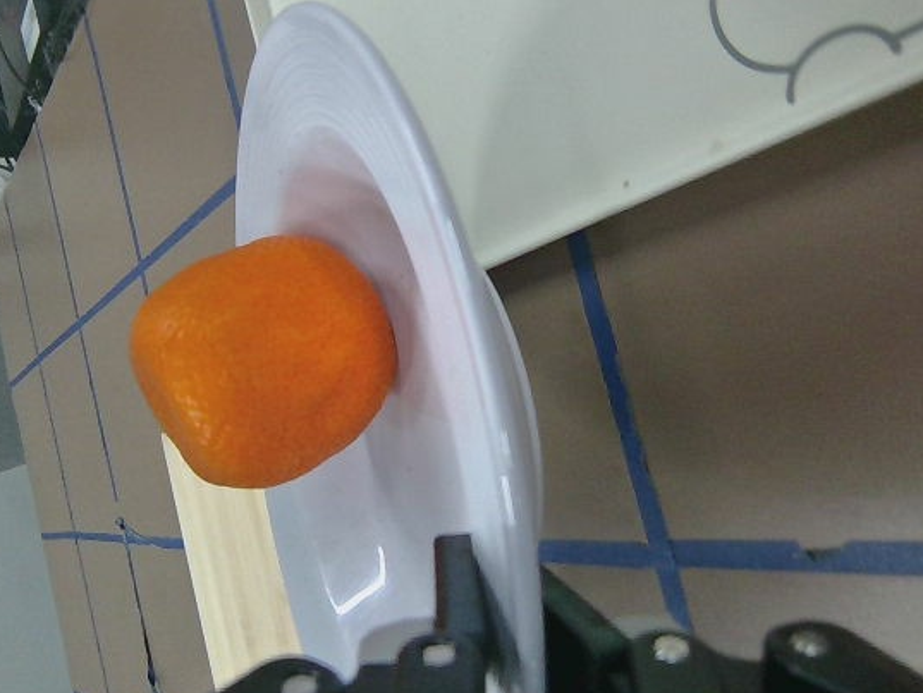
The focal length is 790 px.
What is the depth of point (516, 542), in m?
0.126
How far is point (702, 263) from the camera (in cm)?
25.3
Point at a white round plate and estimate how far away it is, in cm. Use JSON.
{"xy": [337, 169], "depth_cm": 21.7}
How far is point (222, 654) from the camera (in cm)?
61.1
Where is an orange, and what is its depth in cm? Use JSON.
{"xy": [265, 351], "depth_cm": 20.6}
